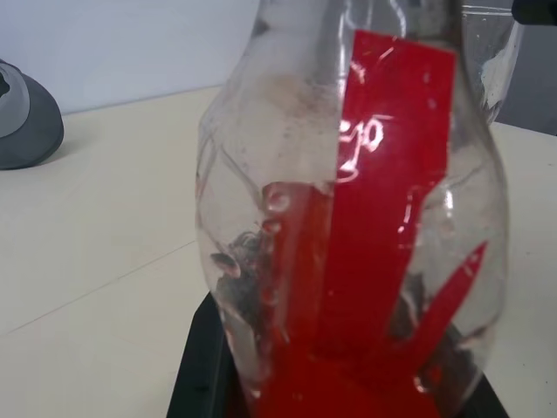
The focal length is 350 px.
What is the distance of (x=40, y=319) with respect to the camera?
0.221 m

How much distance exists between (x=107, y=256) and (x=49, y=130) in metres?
0.204

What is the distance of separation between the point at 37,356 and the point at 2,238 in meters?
0.138

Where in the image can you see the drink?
[347, 374]

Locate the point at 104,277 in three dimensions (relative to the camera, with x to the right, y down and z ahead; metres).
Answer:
(-0.130, 0.051, 0.254)

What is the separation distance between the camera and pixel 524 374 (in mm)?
201

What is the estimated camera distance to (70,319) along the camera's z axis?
0.222 m

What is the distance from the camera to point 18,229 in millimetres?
297

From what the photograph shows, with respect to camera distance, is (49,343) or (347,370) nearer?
(347,370)

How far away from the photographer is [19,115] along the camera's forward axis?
13.89 inches

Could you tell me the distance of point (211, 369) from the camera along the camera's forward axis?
60 millimetres

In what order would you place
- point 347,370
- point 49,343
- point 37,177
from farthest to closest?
point 37,177, point 49,343, point 347,370

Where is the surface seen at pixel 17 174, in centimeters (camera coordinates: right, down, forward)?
(-28.7, -3.9, 37.4)

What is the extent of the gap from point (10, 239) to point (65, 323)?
0.119 m

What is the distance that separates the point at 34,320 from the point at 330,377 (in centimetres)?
23.5

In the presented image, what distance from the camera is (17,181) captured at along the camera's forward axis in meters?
0.362

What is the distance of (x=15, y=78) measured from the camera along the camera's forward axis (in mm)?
357
